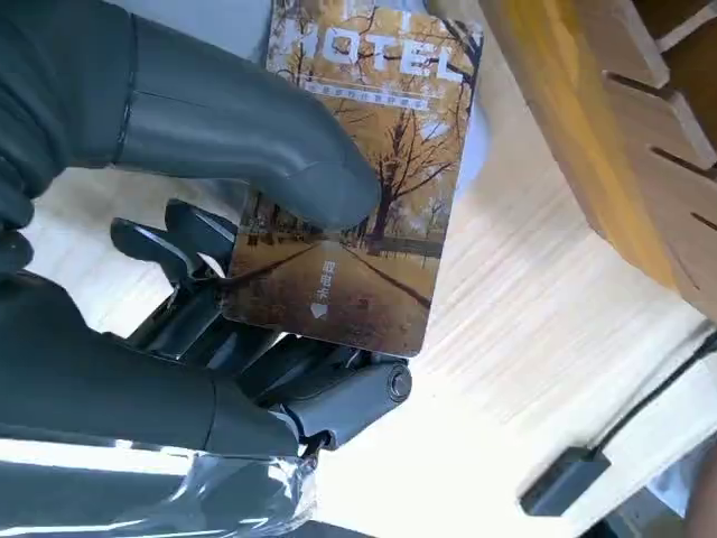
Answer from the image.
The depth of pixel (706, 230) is 5.9 in.
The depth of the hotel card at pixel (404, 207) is 5.0 in.
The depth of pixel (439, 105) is 5.0 in.
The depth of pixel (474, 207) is 9.0 in.
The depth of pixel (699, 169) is 5.1 in.
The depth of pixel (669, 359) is 14.3 in.
